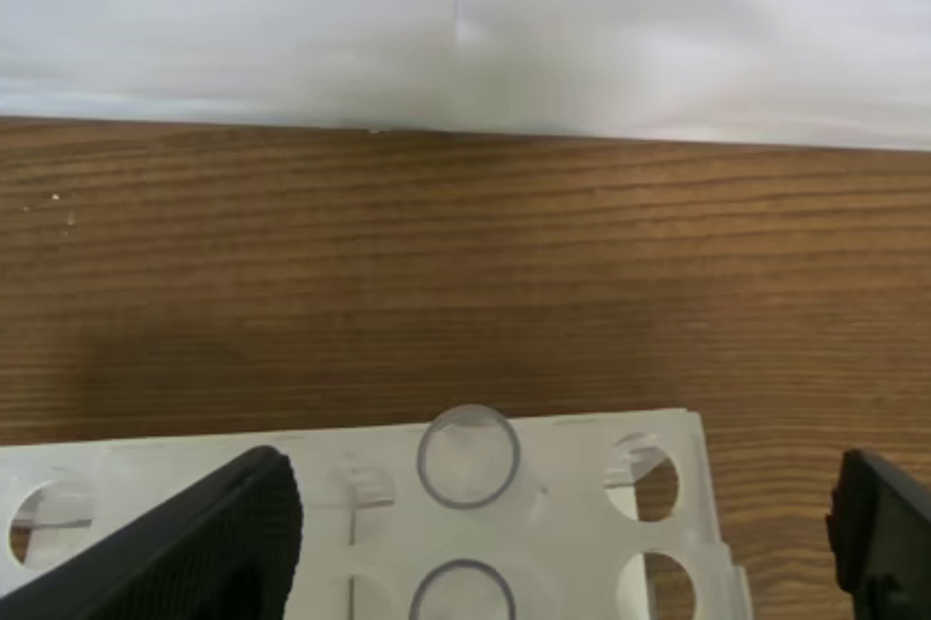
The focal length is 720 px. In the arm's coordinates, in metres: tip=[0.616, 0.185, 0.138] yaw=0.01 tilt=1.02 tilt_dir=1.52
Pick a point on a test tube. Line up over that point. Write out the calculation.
Test tube: at (466, 459)
Going straight down, the gripper lands at: (533, 552)
Gap right in the image ≈ -0.016 m
Gap up in the image ≈ 0.017 m
Image right, in the arm's axes = (cos(yaw), sin(yaw)) = (cos(0.01), sin(0.01)) = (1.000, 0.010)
Image up, in the arm's axes = (-sin(yaw), cos(yaw)) = (-0.010, 1.000)
Move = gap right × image right + gap up × image up = -0.016 × (1.000, 0.010) + 0.017 × (-0.010, 1.000) = (-0.016, 0.017) m
New position = tip + move = (0.616, 0.185) + (-0.016, 0.017) = (0.600, 0.202) m
Distance to move = √((-0.016)² + 0.017²) = 0.023 m
Lined up to begin with (within 0.02 m)? 0.023 ≥ 0.02, so no
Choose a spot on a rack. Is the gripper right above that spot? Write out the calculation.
Rack: at (556, 540)
Going straight down, the gripper lands at: (533, 552)
Gap right in the image ≈ 0.004 m
Gap up in the image ≈ 0.002 m
Image right, in the arm's axes = (cos(yaw), sin(yaw)) = (cos(0.01), sin(0.01)) = (1.000, 0.010)
Image up, in the arm's axes = (-sin(yaw), cos(yaw)) = (-0.010, 1.000)
Move = gap right × image right + gap up × image up = 0.004 × (1.000, 0.010) + 0.002 × (-0.010, 1.000) = (0.004, 0.002) m
New position = tip + move = (0.616, 0.185) + (0.004, 0.002) = (0.620, 0.187) m
Distance to move = √(0.004² + 0.002²) = 0.004 m
Lined up (within 0.02 m)? 0.004 < 0.02, so yes
